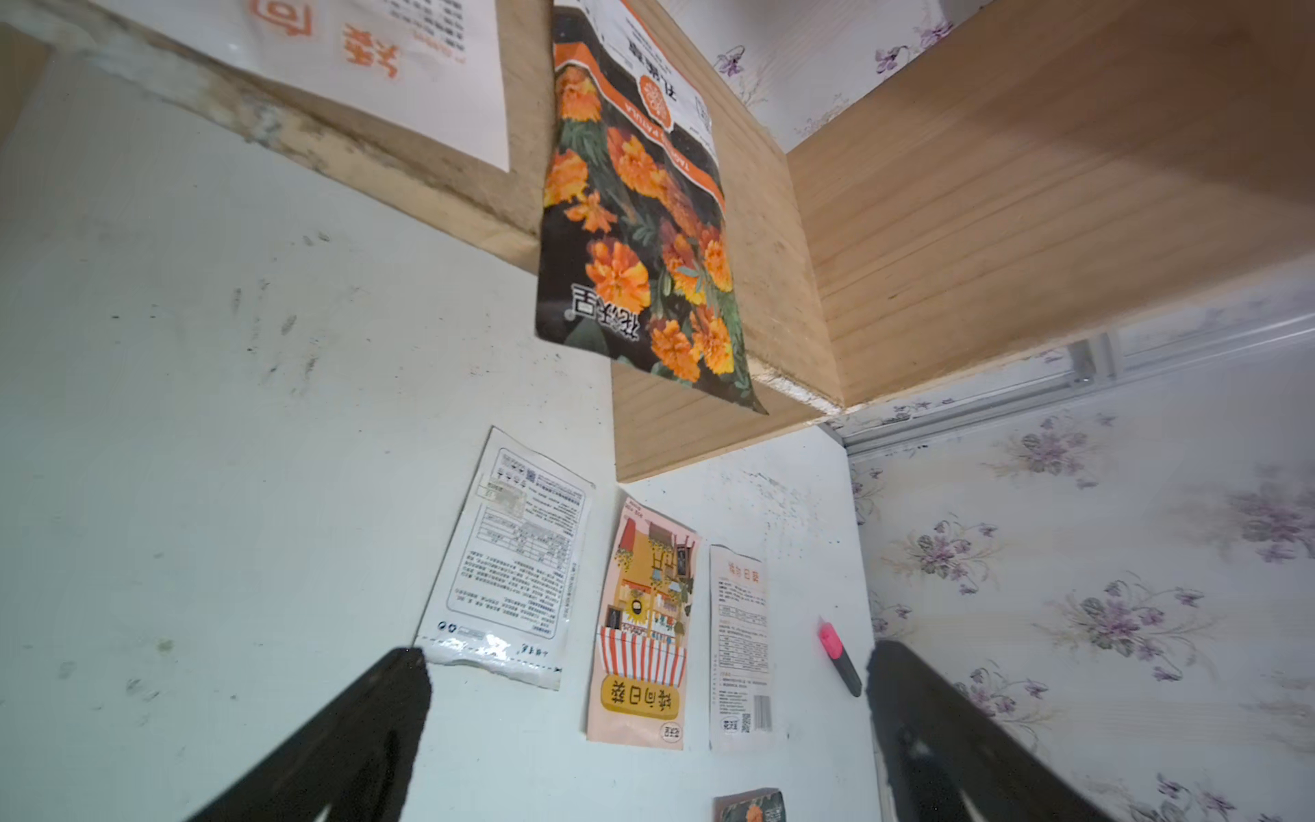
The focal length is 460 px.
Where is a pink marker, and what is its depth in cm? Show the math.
Position in the image: (829, 635)
Opposite edges: (822, 623), (858, 696)
Span in the image = sqrt((858 - 822)^2 + (696 - 623)^2) = 81 px
Real span: about 11.0 cm
Depth = focal length * real span / span in the image = 460 * 11.0 / 81 = 62.5 cm
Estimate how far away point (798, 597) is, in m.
0.60
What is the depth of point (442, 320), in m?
0.34
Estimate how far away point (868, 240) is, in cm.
30.0
